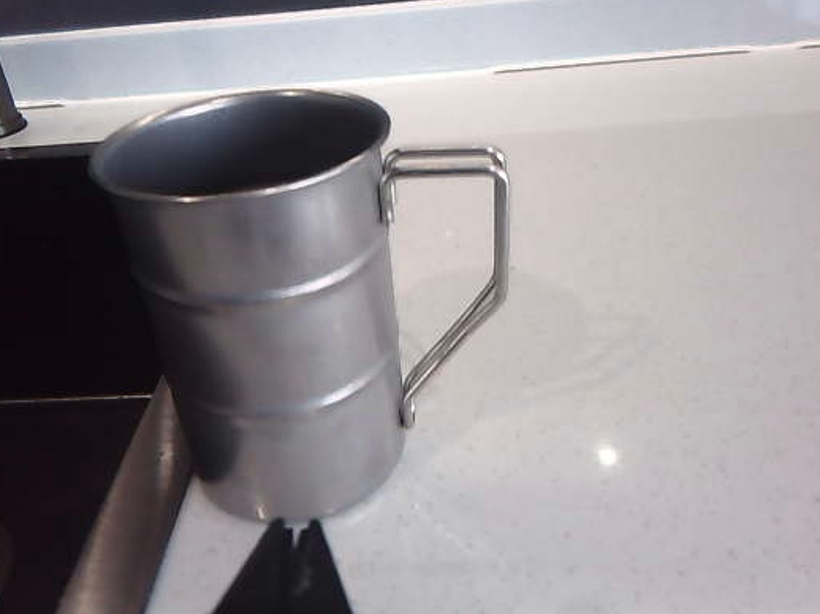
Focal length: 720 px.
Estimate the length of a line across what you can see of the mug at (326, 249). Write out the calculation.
Real size ≈ 11.6 cm
Endpoints: (271, 90), (398, 455)
Size in the image = √((398 − 271)² + (455 − 90)²) = 386 px
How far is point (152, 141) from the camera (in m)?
0.203
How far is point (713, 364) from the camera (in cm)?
25.1
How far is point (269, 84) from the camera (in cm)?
58.0
